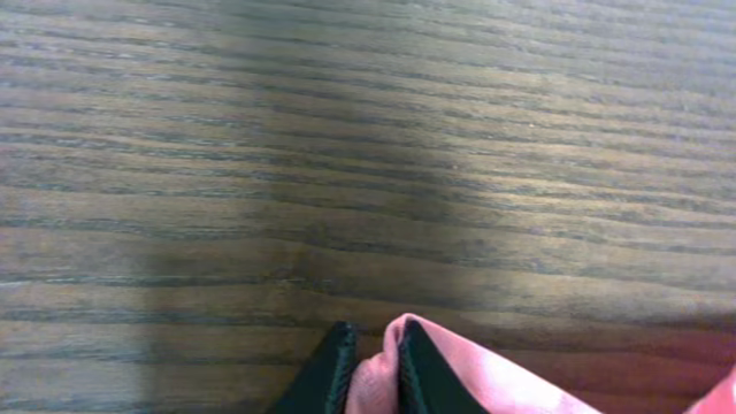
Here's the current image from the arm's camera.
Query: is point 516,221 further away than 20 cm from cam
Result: no
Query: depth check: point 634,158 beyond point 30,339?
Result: yes
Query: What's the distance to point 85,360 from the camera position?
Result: around 8.8 cm
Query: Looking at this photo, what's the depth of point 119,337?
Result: around 9.1 cm
